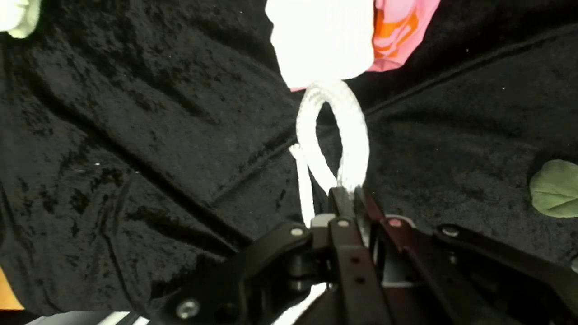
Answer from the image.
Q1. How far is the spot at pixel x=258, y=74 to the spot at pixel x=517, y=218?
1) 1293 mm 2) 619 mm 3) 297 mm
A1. 3) 297 mm

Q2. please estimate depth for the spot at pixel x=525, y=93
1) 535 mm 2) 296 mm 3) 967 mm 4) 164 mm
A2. 2) 296 mm

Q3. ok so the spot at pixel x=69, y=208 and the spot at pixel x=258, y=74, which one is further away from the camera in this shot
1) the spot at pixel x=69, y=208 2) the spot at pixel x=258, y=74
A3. 1) the spot at pixel x=69, y=208

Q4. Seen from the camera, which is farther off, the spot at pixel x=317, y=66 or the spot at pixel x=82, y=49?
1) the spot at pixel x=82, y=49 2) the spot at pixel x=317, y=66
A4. 1) the spot at pixel x=82, y=49

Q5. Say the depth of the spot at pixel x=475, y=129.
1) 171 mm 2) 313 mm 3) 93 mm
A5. 2) 313 mm

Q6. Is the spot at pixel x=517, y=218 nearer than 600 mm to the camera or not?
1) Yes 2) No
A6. 1) Yes

